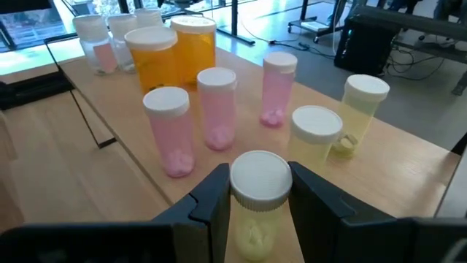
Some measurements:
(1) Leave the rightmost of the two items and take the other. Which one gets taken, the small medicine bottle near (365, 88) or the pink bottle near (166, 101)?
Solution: the pink bottle
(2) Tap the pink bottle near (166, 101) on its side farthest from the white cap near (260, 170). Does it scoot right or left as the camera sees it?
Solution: right
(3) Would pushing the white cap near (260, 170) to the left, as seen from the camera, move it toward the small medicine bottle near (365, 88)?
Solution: no
